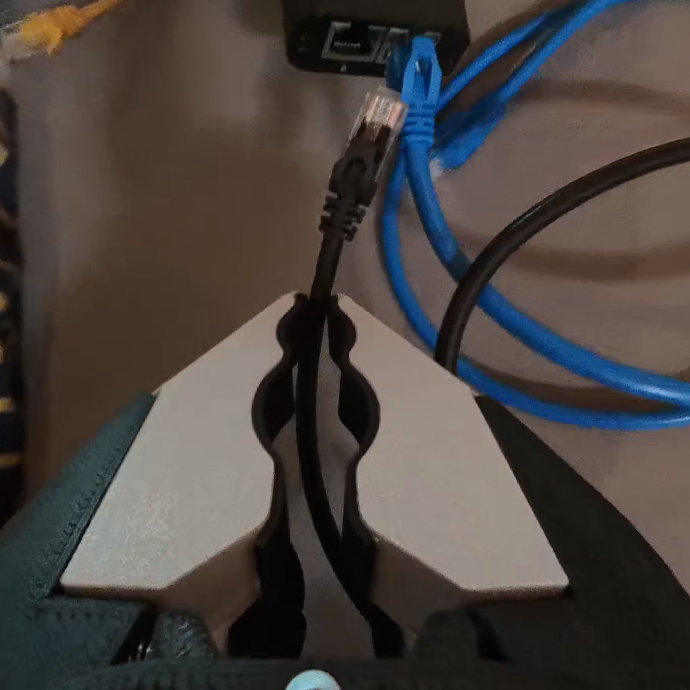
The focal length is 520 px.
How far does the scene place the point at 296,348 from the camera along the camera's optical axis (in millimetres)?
128

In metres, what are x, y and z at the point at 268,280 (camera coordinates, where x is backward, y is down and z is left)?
(-0.221, -0.029, 0.034)

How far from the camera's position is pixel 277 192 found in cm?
22.6

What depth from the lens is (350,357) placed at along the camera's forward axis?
107mm

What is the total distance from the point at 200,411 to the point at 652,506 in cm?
15.0

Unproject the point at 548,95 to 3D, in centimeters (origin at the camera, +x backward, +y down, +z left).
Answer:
(-19.8, -9.4, -7.5)

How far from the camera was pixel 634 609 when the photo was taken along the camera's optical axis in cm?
6.4

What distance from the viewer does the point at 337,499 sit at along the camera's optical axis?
0.198m

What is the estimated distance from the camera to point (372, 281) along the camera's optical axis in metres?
0.207

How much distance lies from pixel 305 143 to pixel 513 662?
8.30 inches

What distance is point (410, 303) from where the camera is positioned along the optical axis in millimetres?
197

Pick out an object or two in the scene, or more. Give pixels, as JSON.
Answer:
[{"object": "black cord", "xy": [326, 263]}]

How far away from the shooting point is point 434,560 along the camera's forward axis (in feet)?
0.223
